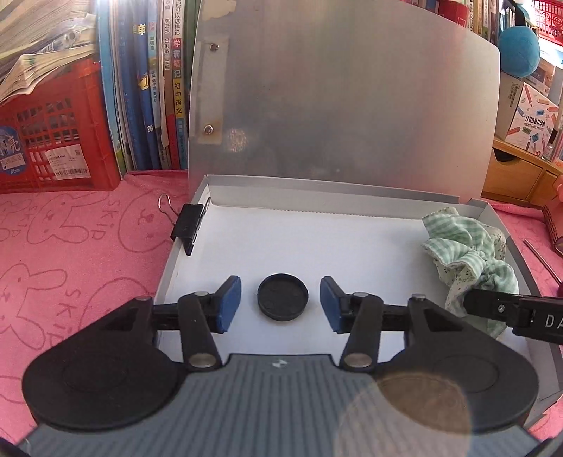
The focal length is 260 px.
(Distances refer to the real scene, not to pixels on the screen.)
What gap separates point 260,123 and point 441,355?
0.22 meters

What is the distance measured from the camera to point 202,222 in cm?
21.1

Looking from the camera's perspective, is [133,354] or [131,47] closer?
[133,354]

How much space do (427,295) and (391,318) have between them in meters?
0.12

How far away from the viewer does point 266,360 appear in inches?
2.36

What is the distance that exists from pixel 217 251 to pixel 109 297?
92 millimetres

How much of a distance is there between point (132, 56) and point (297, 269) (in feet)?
0.79

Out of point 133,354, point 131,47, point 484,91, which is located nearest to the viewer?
point 133,354

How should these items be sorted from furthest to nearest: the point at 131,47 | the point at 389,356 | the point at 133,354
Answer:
the point at 131,47 → the point at 389,356 → the point at 133,354

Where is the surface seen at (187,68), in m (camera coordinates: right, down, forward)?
(-0.088, -0.143, 0.206)

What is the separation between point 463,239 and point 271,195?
0.554 ft

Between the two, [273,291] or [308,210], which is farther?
[308,210]

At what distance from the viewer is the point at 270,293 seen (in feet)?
0.56

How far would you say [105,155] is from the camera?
226mm

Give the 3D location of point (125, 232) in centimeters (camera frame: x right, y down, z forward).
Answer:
(-13.7, 1.0, 20.4)

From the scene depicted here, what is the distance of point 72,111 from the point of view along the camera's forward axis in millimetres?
183

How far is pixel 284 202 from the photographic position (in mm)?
231

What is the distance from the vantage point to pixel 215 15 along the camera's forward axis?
172 mm

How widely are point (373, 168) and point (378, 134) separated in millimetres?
35

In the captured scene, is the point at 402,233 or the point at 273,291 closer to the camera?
the point at 273,291

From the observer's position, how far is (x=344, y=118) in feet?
0.74

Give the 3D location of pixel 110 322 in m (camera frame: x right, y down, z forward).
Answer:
(-0.057, 0.034, 0.069)

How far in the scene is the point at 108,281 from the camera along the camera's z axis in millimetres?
167
